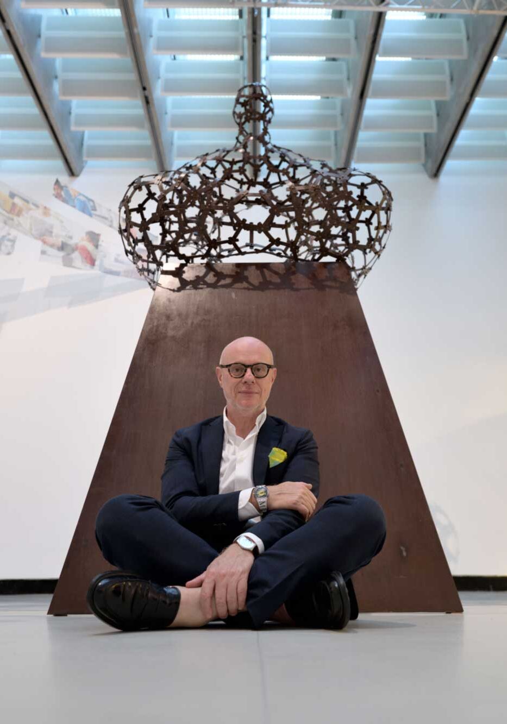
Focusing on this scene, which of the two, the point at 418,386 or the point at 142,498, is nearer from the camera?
the point at 142,498

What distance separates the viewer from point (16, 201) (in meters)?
5.44

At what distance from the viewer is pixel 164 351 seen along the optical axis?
2.83 m

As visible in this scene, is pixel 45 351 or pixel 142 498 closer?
pixel 142 498

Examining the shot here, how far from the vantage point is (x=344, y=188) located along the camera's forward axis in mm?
2838

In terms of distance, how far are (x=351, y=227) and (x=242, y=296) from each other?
556mm

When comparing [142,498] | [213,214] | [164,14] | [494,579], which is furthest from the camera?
[164,14]

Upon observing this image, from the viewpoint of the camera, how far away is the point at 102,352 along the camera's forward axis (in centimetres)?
541

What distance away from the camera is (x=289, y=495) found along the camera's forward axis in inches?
62.8

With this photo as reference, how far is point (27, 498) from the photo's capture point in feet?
15.9

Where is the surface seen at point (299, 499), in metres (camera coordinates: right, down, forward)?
(0.10, 0.31, 1.58)

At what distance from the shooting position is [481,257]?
5906 mm

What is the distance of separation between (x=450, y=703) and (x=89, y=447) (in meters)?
4.71

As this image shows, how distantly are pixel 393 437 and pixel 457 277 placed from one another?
364 cm

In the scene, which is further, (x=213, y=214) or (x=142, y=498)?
(x=213, y=214)

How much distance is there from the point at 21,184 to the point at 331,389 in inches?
182

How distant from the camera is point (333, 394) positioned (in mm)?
2656

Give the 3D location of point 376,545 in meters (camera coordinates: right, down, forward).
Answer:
(0.27, 0.40, 1.53)

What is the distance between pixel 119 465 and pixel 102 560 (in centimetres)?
35

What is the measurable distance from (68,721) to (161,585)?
3.42 ft

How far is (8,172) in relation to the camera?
638 centimetres

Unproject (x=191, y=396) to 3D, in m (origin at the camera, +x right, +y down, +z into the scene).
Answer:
(-0.24, 0.13, 2.65)

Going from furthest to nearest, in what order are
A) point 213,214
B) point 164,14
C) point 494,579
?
1. point 164,14
2. point 494,579
3. point 213,214
